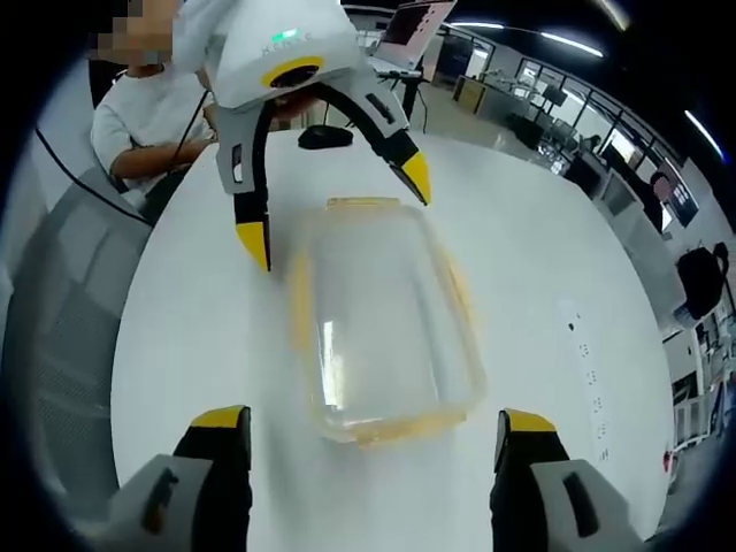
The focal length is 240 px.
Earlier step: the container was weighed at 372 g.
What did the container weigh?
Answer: 372 g
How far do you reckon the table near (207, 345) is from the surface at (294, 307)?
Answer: Somewhere around 96 millimetres.
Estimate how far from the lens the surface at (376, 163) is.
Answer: Its depth is about 368 millimetres.
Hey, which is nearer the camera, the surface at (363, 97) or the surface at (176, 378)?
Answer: The surface at (363, 97), I think.
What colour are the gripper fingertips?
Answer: yellow
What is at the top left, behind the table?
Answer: a seated person
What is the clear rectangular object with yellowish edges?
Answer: a container
